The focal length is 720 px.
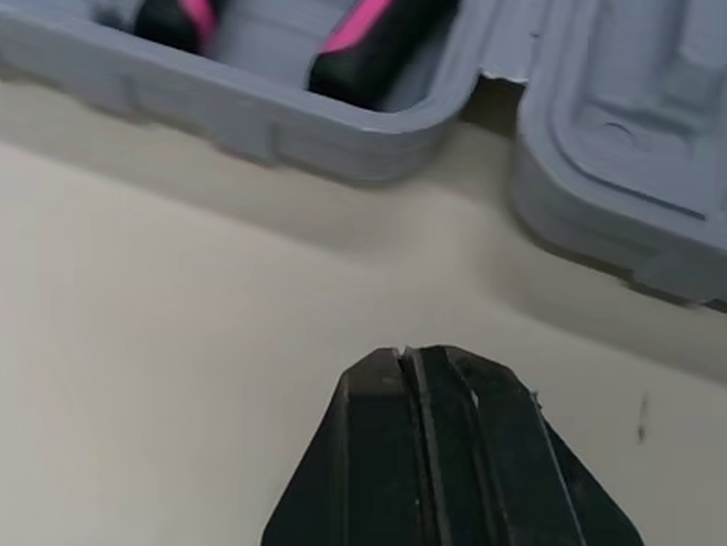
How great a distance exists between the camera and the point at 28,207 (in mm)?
124

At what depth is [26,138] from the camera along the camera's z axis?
130 mm

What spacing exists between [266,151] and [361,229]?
0.021 m

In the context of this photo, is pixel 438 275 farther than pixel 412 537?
Yes

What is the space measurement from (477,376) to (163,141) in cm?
7.9

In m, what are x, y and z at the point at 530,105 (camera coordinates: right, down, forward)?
(0.026, -0.026, 0.112)

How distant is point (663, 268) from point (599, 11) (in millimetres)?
52

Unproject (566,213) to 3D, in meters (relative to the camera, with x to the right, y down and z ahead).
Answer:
(0.031, -0.009, 0.110)

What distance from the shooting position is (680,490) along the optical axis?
0.357 feet

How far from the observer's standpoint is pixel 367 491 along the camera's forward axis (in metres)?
0.062

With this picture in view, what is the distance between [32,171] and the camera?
127 mm

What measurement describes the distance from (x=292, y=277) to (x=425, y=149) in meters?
0.031

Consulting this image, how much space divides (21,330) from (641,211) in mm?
98

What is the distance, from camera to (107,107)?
0.420ft

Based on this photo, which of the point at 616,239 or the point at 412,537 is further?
the point at 616,239

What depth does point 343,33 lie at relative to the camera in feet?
0.396

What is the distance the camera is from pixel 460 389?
0.076m

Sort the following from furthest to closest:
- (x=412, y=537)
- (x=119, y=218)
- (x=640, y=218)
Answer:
(x=119, y=218) → (x=640, y=218) → (x=412, y=537)

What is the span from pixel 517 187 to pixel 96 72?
71 millimetres

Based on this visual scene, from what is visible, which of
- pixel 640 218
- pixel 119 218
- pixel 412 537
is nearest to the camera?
pixel 412 537

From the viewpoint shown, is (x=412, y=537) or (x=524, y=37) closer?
(x=412, y=537)

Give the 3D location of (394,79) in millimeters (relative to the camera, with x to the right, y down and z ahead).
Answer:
(5, -33, 125)

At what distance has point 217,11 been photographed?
133 millimetres
